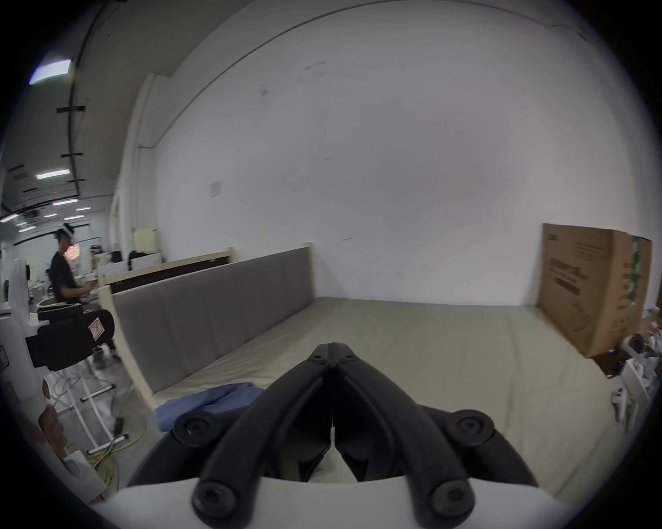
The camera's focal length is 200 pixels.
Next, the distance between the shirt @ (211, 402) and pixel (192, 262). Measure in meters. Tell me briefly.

Roughly 1.233 meters.

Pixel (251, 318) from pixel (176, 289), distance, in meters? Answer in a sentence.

I'd say 0.379 meters.

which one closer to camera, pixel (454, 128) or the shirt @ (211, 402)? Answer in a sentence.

The shirt @ (211, 402) is closest.

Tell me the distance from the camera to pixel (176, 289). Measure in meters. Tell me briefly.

Maybe 0.529 meters.

